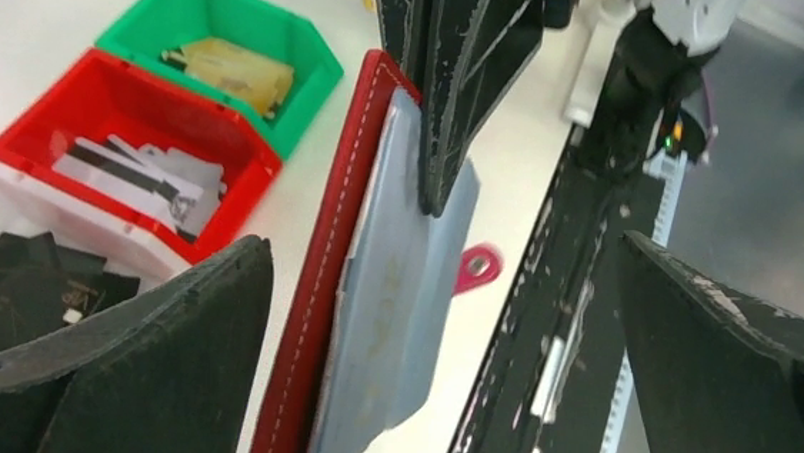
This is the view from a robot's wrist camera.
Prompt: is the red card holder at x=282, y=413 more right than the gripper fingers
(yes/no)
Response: no

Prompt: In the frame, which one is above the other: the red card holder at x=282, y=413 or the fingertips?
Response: the fingertips

